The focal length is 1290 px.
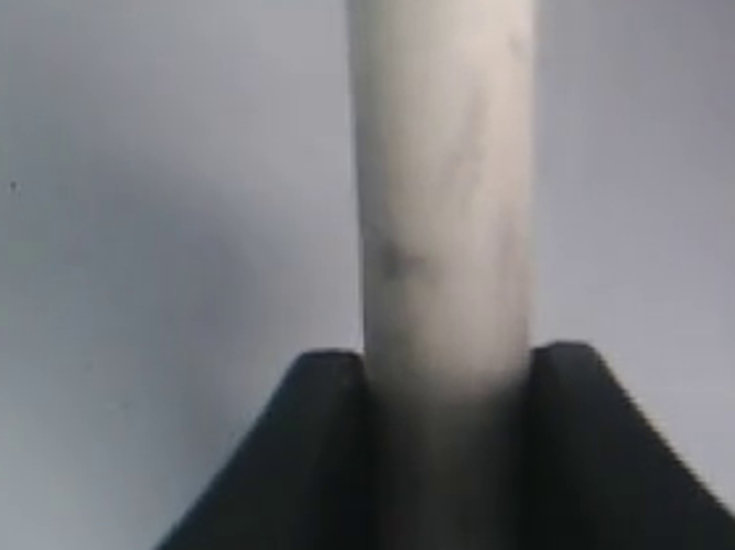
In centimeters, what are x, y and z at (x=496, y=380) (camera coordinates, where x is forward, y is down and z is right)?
(10.7, 0.8, 1.0)

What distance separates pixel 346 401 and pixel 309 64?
0.053 m

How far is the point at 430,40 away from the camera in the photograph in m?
0.097

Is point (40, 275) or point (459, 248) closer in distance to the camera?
point (459, 248)

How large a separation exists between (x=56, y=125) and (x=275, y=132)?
0.027 metres

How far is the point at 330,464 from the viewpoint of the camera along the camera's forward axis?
0.102 metres

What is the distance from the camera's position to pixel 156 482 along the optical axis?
0.166m

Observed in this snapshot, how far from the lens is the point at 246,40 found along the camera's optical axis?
150mm

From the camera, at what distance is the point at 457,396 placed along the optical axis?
10.6 centimetres

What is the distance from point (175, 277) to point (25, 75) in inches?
1.19

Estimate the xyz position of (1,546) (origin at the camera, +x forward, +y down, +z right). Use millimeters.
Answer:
(172, 33, -45)

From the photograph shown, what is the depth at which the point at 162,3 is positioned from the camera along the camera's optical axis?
0.495ft

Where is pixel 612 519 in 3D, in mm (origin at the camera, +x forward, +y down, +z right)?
(89, 16, 16)

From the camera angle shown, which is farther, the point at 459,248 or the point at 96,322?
the point at 96,322

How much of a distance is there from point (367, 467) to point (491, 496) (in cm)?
1.1

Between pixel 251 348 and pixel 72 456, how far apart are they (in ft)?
0.089

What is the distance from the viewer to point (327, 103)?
0.491 ft

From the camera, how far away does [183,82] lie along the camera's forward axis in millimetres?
153

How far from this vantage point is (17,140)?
0.159 metres

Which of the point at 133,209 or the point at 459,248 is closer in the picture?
the point at 459,248
